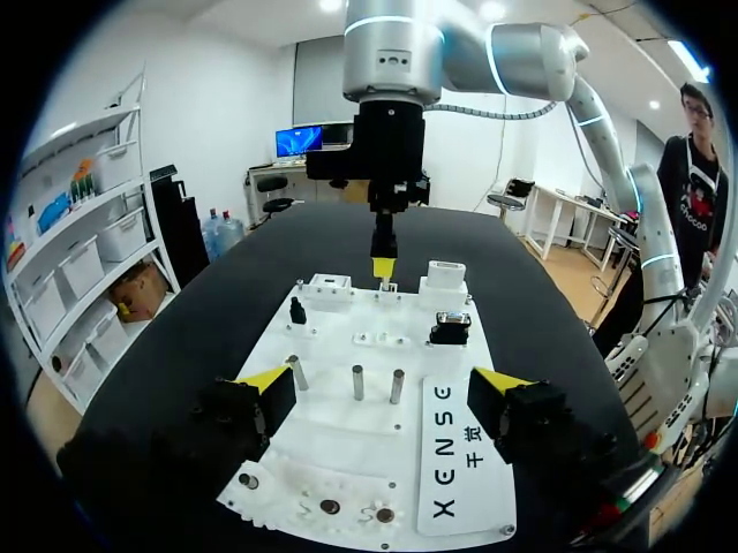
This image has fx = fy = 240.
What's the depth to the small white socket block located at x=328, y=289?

About 12.0 inches.

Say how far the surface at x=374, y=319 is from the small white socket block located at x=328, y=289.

About 2.8 inches.

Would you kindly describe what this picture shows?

A robot arm holds a yellow-tipped tool over a white board with pegs and connectors on a black table, in a room with shelves and a person standing at the right.

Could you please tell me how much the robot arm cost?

Sorry, the photo can't tell me that.

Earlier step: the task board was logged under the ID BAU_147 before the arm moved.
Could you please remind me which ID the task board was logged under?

It was logged under BAU_147.

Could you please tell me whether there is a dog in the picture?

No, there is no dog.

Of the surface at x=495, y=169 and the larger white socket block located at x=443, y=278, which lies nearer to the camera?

The larger white socket block located at x=443, y=278.

